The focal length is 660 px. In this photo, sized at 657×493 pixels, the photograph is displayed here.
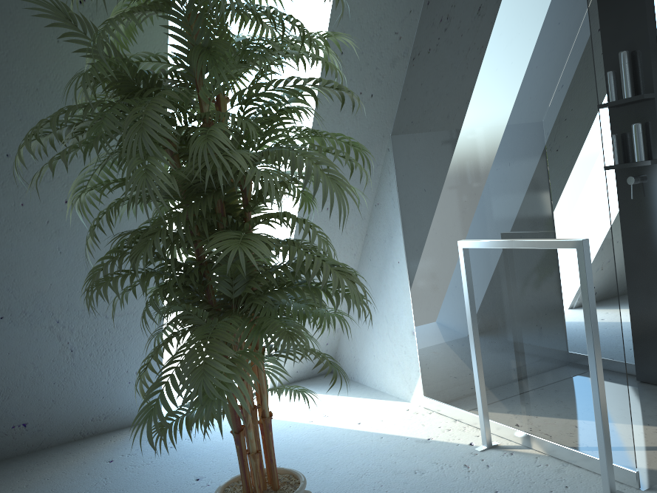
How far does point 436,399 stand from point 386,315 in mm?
526

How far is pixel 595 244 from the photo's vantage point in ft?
7.26

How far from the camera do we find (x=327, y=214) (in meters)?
3.33

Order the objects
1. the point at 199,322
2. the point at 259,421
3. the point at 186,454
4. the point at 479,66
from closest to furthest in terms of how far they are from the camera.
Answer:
the point at 199,322 < the point at 259,421 < the point at 479,66 < the point at 186,454

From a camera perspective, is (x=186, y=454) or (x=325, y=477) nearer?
(x=325, y=477)

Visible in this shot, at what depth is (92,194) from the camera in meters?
2.03

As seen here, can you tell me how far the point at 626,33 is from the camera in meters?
3.05

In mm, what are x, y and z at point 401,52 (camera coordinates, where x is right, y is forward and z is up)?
(326, 2931, 867)

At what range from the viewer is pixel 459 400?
9.93 feet

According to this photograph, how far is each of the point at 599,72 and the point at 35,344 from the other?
118 inches

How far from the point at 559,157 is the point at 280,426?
1.89 meters

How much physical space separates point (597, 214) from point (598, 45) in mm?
1460

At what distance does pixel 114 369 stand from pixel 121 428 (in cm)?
48

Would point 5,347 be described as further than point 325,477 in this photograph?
Yes

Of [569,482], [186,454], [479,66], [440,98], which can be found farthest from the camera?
[186,454]

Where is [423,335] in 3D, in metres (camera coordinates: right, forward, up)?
(0.46, 3.21, -0.44)

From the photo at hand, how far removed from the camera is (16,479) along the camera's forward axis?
3.04 m

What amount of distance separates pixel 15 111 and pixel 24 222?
0.48 metres

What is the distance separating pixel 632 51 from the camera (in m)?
3.03

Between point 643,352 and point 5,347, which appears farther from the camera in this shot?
point 643,352

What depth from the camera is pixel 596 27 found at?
3258 mm

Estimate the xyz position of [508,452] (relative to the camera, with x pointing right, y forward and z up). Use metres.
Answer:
(0.72, 2.63, -0.82)

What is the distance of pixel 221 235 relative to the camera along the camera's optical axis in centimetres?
158
